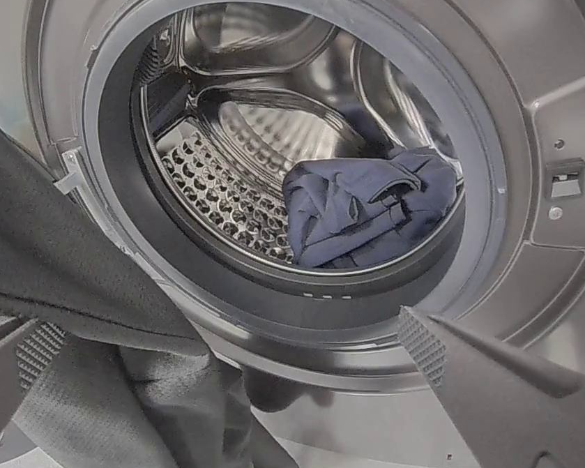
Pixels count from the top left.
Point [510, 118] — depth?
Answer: 0.166m
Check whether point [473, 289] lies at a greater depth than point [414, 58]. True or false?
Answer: True
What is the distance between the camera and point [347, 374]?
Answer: 0.368m
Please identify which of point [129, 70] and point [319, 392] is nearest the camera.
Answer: Point [129, 70]
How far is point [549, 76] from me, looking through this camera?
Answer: 0.145m
